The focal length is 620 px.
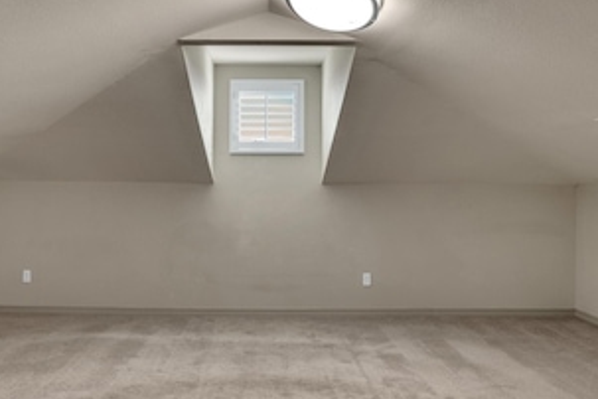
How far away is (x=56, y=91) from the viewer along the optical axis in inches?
155

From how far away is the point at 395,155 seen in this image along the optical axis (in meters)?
5.34

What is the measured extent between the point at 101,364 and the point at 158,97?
6.33 ft

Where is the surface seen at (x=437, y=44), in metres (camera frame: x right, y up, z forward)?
(0.74, 0.83, 3.35)

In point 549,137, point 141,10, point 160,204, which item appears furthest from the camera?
point 160,204

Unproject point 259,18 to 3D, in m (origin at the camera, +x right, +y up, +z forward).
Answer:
(-0.25, 1.14, 3.86)

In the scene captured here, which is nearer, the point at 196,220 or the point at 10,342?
the point at 10,342

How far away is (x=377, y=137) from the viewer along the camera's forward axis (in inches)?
199

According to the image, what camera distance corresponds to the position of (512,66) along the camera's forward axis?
3287 millimetres

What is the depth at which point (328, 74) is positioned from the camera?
535cm

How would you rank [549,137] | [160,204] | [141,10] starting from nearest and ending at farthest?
1. [141,10]
2. [549,137]
3. [160,204]

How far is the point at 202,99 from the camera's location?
5063 millimetres

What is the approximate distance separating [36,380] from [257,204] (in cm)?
263

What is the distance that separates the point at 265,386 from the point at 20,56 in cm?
237

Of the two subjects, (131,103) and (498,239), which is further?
(498,239)

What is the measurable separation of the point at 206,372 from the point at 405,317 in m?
2.45

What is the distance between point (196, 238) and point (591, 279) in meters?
3.70

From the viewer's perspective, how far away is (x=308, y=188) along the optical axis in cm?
591

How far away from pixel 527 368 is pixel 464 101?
6.19ft

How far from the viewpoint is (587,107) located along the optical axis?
3.54 metres

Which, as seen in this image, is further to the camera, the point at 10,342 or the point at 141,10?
the point at 10,342

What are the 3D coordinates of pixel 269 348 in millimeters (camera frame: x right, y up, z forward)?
(-235, -1141, 4765)

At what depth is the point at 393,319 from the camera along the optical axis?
5.87 metres
